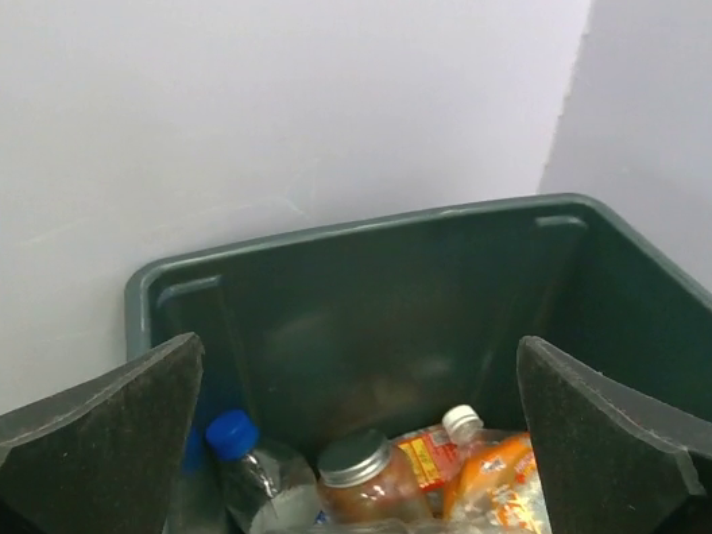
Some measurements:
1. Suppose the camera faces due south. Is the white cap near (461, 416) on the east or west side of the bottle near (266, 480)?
West
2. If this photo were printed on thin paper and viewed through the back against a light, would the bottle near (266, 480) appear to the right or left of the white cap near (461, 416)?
Right
